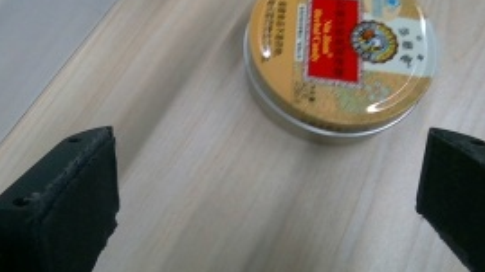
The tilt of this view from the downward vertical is 19 deg.
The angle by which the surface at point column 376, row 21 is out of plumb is 88 deg.
